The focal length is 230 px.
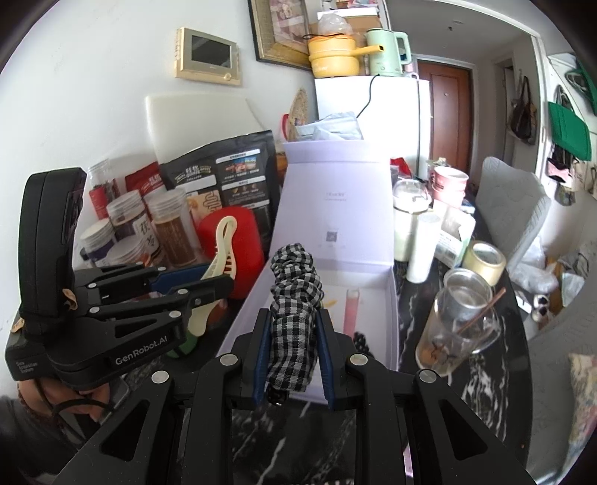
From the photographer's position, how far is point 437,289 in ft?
1.24

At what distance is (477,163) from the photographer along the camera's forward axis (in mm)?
2422

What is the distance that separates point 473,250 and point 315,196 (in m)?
0.36

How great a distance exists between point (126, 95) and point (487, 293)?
0.77 meters

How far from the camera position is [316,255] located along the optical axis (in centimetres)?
40.1

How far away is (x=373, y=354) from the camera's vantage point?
11.60 inches

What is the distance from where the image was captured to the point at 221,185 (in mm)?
416

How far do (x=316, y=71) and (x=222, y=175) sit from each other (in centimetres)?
80.2

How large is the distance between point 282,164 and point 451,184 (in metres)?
0.41

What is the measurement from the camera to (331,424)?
0.737 ft

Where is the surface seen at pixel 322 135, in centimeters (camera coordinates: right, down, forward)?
(7.8, -31.5, 55.0)

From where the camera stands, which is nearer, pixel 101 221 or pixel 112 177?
pixel 101 221

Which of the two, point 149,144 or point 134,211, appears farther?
point 149,144

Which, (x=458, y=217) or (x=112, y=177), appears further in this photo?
(x=458, y=217)

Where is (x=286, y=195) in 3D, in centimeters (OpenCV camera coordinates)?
(-1.5, -12.1, 45.9)

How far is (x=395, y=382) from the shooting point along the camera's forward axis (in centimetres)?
6.8

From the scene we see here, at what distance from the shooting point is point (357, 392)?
0.07 meters
